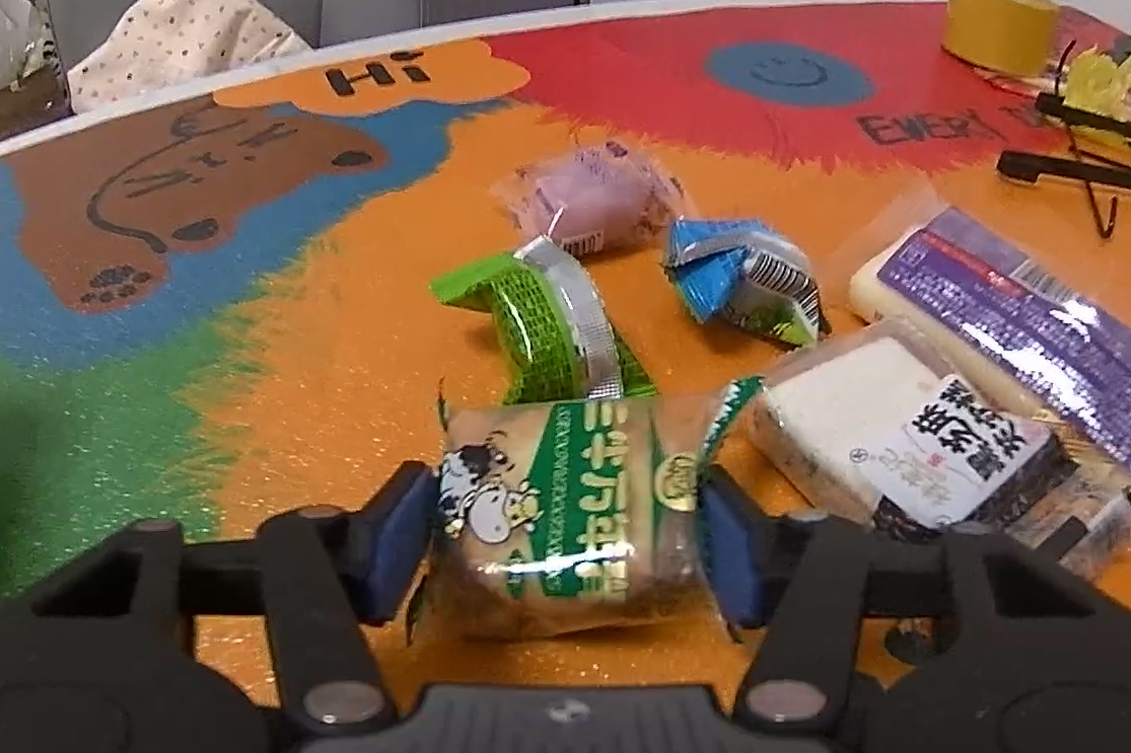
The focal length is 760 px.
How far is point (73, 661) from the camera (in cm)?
5.7
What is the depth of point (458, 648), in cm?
14.2
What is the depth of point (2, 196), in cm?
28.8
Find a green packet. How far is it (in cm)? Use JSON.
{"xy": [564, 505], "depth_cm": 14.1}
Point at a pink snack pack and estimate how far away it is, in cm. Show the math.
Location: (592, 199)
Edges: (516, 226), (670, 177)
Apparent size = √((670 − 516)² + (226 − 177)²) = 162 px
Physical size ≈ 5.4 cm
Distance from the camera = focal length × physical size / apparent size = 760 × 5.4 / 162 = 25.3 cm
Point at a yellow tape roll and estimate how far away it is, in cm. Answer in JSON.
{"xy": [1004, 29], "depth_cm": 39.8}
